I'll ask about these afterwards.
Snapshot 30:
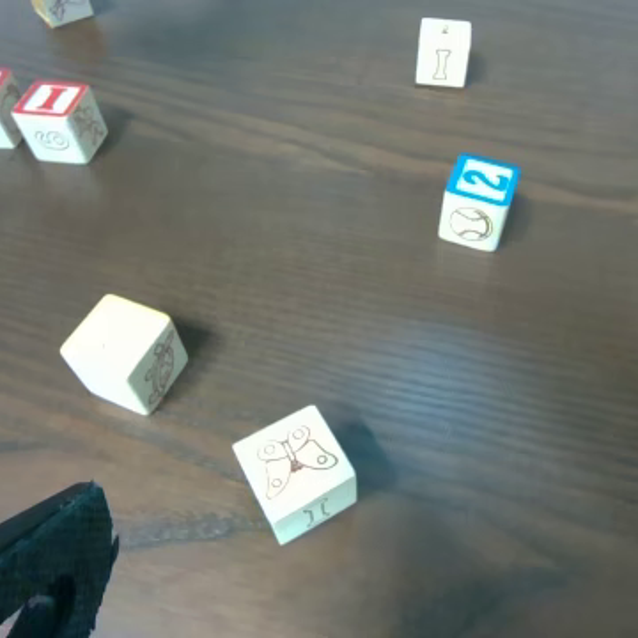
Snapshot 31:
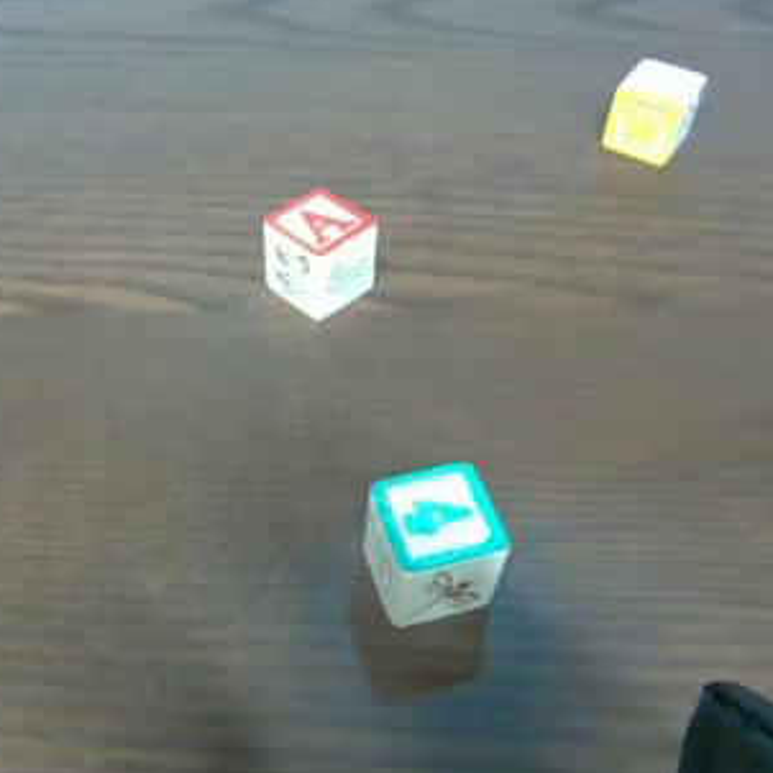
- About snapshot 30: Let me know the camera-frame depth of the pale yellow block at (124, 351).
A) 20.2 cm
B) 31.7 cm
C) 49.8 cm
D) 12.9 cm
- A
